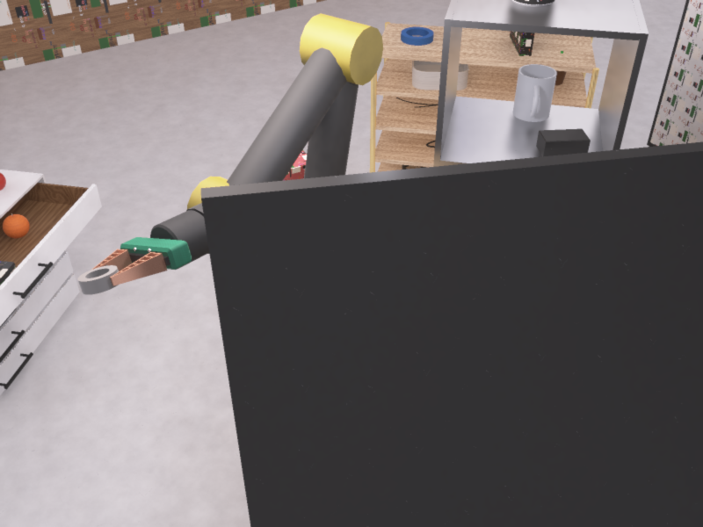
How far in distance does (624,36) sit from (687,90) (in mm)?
500

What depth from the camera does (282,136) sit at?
113.8cm

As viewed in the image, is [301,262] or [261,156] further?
[261,156]

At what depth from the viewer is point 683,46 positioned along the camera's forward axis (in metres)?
1.502

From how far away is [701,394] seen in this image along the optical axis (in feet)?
3.681

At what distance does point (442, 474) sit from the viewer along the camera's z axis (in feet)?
3.707

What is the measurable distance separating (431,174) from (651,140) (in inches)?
41.37

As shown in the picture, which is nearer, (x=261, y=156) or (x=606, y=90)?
(x=261, y=156)

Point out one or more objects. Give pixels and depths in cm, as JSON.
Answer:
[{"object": "block", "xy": [562, 141], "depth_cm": 128.8}, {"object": "mug", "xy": [534, 92], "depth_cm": 135.8}]

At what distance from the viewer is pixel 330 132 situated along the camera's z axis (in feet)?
4.088

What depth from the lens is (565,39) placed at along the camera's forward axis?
247.3 centimetres

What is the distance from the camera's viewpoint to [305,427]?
1007 millimetres

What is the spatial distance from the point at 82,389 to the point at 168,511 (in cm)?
52.0

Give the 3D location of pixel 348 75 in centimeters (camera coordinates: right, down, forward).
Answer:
(-0.5, -30.5, 118.2)

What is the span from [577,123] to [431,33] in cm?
116.7

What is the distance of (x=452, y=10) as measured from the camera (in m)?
1.183

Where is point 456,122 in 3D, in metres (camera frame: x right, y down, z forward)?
(0.204, -0.274, 1.418)
